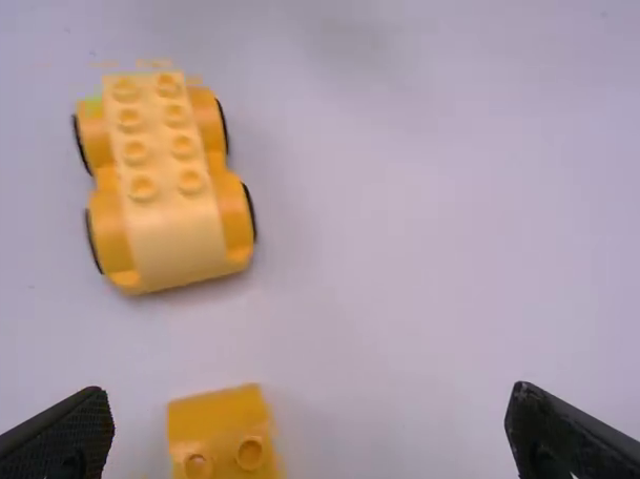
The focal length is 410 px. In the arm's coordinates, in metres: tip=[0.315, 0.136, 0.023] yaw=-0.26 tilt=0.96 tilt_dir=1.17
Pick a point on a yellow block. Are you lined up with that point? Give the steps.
Yellow block: pixel (221, 431)
Where the gripper would land if lowered vertically: (275, 433)
Offset right in the picture ≈ -0.019 m
Offset up in the picture ≈ -0.001 m
Picture right, in the arm's axes = (cos(yaw), sin(yaw)) = (cos(-0.26), sin(-0.26)) = (0.966, -0.257)
Picture up, in the arm's axes = (-sin(yaw), cos(yaw)) = (0.257, 0.966)
Move = offset right * picture right + offset up * picture up = -0.019 * (0.966, -0.257) + (-0.001) * (0.257, 0.966) = (-0.019, 0.004) m
Target = tip + move = (0.315, 0.136) + (-0.019, 0.004) = (0.296, 0.140) m
Length of the move = sqrt((-0.019)^2 + 0.004^2) = 0.019 m
Lined up (within 0.02 m)? 0.019 < 0.02, so yes
